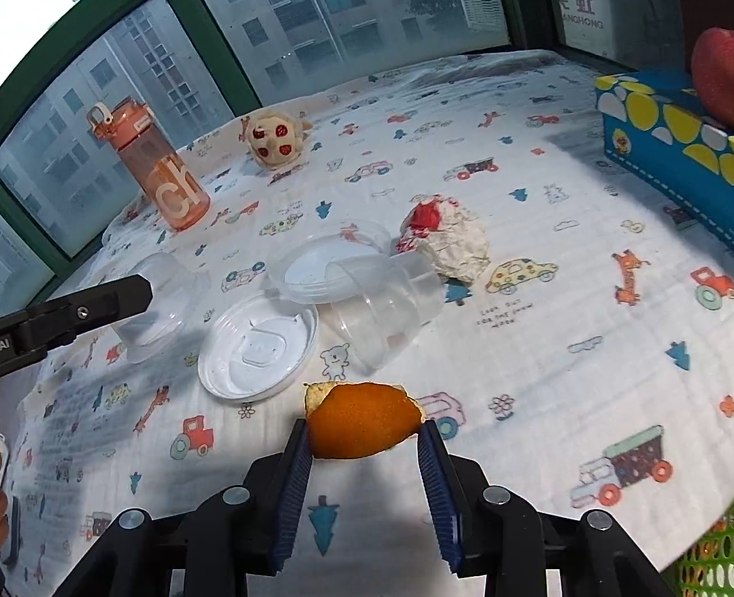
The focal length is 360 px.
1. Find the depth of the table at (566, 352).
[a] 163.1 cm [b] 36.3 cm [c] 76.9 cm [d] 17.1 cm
[d] 17.1 cm
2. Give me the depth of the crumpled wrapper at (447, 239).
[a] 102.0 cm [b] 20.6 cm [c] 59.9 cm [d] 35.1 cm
[b] 20.6 cm
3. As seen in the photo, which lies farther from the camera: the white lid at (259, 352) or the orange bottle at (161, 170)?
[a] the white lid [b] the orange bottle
[b] the orange bottle
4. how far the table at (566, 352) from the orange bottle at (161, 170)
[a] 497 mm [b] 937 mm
[a] 497 mm
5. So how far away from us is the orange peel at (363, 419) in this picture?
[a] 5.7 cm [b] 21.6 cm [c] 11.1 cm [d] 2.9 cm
[c] 11.1 cm
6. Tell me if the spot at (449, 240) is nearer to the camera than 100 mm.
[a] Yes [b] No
[b] No
